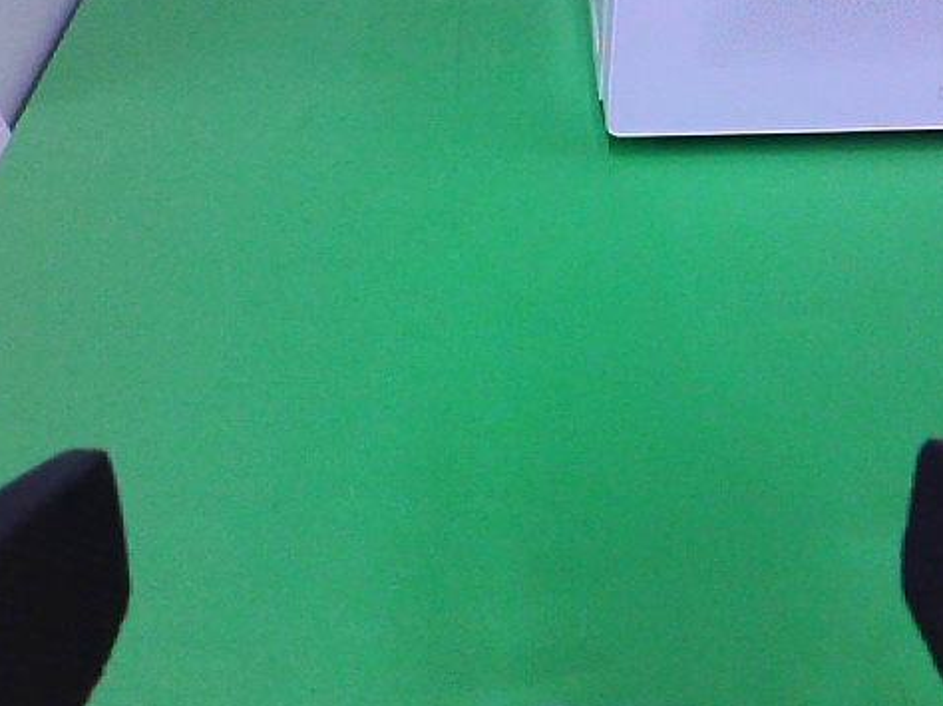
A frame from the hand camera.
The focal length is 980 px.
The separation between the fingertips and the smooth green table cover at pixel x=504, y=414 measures 0.319 m.
